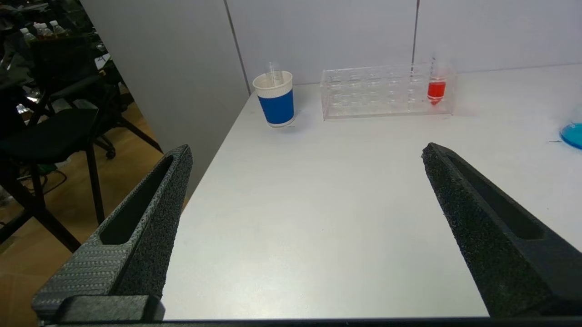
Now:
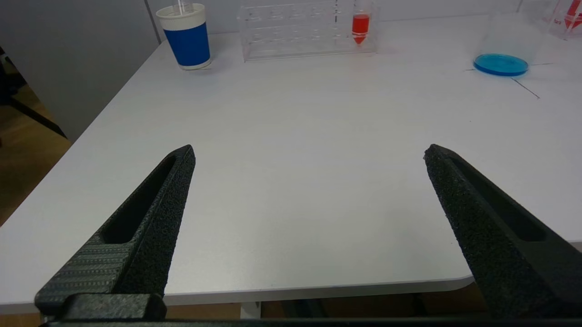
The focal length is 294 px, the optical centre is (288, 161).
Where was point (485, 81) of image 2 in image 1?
[572, 157]
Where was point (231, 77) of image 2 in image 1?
[312, 138]
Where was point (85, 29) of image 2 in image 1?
[191, 80]
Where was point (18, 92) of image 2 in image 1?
[127, 108]
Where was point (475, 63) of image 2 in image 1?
[562, 135]
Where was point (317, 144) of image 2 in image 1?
[388, 220]
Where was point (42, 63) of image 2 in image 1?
[156, 104]
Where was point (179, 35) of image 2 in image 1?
[270, 101]
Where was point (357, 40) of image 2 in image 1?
[433, 103]
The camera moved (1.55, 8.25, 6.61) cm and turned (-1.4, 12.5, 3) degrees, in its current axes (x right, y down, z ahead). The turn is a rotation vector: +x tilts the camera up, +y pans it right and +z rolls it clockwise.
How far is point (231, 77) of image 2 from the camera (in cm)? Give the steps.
Match in image 1: (312, 138)
Lens distortion: small
Without the rotation = (312, 138) rotated by (1.4, -12.5, -3) degrees = (246, 131)
Disparity in y = 131 − 77 = 54 px
Pixels from centre = 131 − 161 = -30 px
Depth = (focal length × move down − pixels from centre × move ahead) ÷ disparity = (294 × 8.25 − (-30) × 6.61) ÷ 54 = (2425.5 − (-198.3)) ÷ 54 = 2623.8 ÷ 54 = 48.6 cm
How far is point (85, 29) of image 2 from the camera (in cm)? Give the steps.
Match in image 1: (191, 80)
Lens distortion: small
Without the rotation = (191, 80) rotated by (1.4, -12.5, -3) degrees = (107, 71)
Disparity in y = 71 − 29 = 42 px
Pixels from centre = 71 − 161 = -90 px
Depth = (focal length × move down − pixels from centre × move ahead) ÷ disparity = (294 × 8.25 − (-90) × 6.61) ÷ 42 = (2425.5 − (-594.9)) ÷ 42 = 3020.4 ÷ 42 = 71.9 cm
